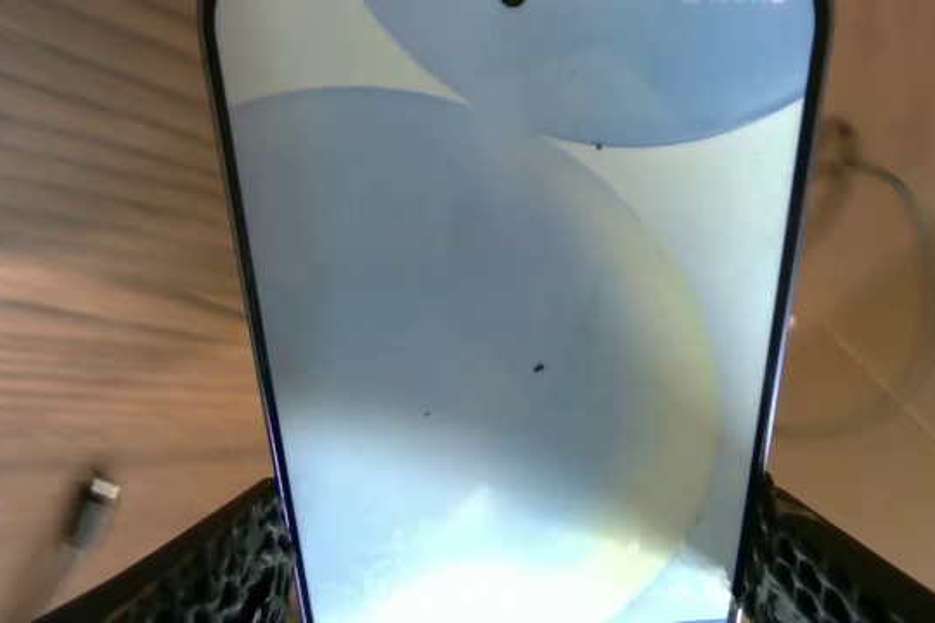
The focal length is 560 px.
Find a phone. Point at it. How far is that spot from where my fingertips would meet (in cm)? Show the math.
Where the fingertips would meet: pixel (526, 511), depth ≈ 9.5 cm
Phone: pixel (516, 163), depth ≈ 7.1 cm
Forward = object depth - fingertip depth = 7.1 - 9.5 = -2.4 cm
Right of the fingertips ≈ -0.1 cm
Down from the fingertips ≈ -5.2 cm
Distance = √(forward² + right² + down²) = √((-2.4)² + (-0.1)² + (-5.2)²) = 5.7 cm
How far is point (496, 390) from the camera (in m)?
0.080
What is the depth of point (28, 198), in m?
0.108
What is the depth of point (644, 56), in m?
0.067
